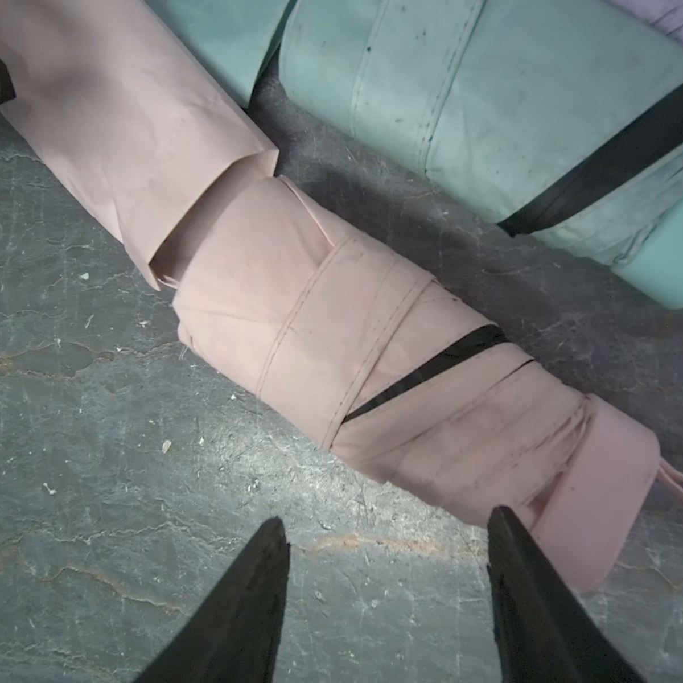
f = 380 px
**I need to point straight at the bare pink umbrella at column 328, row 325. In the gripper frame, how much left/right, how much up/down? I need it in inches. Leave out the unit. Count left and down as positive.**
(+0.7, -1.4)

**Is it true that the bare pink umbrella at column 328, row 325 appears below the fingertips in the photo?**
no

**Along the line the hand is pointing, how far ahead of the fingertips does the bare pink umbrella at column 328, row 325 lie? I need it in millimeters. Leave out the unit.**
46

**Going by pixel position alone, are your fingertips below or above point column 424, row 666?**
above

